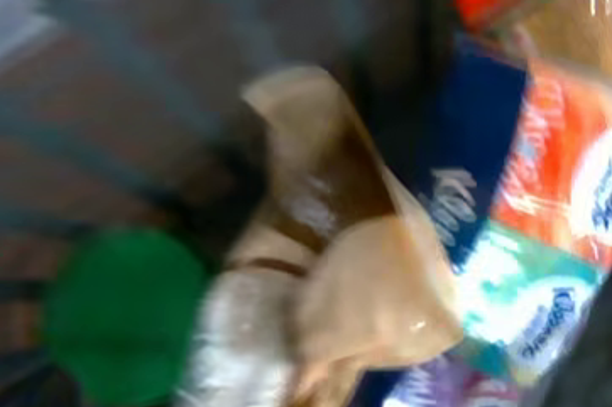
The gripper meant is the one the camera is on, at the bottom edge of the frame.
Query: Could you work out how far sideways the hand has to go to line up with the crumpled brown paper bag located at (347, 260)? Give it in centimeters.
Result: left 1.0
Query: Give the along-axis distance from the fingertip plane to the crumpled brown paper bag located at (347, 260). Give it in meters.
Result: 0.071
